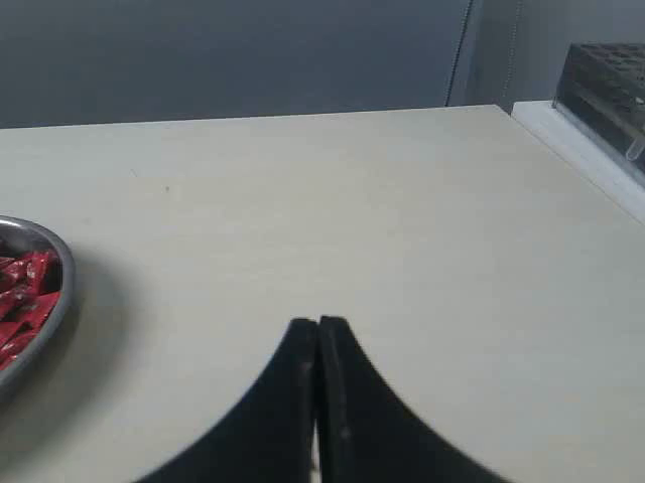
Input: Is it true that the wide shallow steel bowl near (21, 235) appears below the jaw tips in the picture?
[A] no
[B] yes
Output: [A] no
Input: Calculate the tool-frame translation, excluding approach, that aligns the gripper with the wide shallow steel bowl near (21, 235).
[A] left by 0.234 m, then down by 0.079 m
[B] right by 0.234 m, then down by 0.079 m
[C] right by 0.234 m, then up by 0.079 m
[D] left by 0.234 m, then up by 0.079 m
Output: [A] left by 0.234 m, then down by 0.079 m
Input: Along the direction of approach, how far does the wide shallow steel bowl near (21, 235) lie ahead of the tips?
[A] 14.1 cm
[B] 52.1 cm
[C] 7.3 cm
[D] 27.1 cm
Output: [D] 27.1 cm
